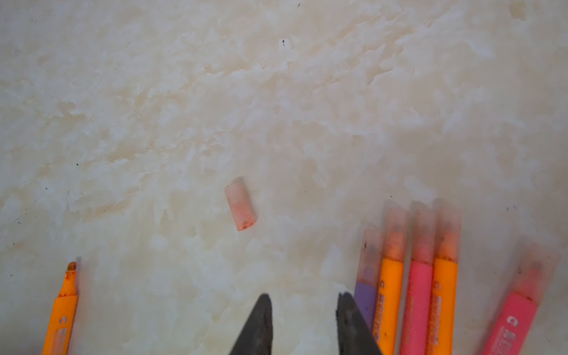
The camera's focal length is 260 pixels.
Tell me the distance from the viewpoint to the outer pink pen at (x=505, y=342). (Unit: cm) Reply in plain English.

The camera sees the outer pink pen at (x=505, y=342) at a depth of 15.8 centimetres.

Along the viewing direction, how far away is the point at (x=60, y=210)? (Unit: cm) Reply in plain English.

Along the camera's viewing axis, the point at (x=60, y=210) is 28.3 centimetres out.

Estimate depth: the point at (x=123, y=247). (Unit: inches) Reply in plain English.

The camera is separated from the point at (x=123, y=247) by 10.0 inches.

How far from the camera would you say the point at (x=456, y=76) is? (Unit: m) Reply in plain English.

Measured from the camera, the point at (x=456, y=76) is 0.217 metres away.

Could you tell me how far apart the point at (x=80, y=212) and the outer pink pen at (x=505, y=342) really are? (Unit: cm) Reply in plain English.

Taking depth into account, the point at (x=80, y=212) and the outer pink pen at (x=505, y=342) are 36.3 centimetres apart.

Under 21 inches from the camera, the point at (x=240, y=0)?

Yes.

